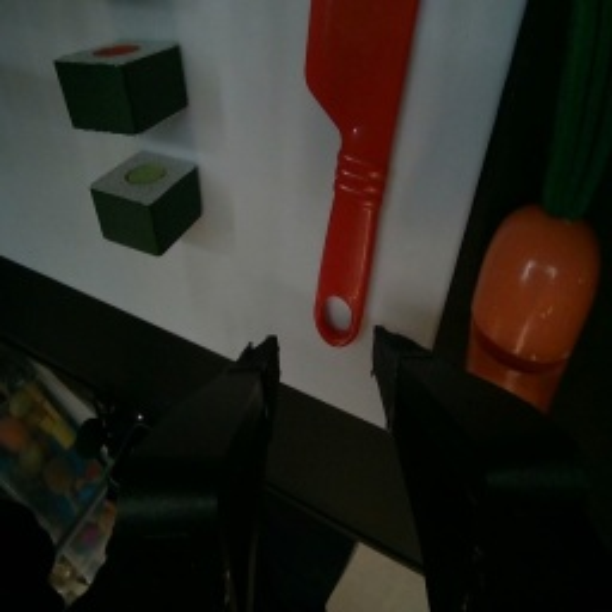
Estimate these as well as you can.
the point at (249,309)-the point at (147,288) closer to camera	the point at (249,309)
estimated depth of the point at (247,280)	21.7 cm
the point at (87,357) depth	34.3 cm
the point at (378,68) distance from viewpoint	13.9 cm
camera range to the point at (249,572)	10.1 cm
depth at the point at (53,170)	25.7 cm
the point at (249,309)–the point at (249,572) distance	13.7 cm
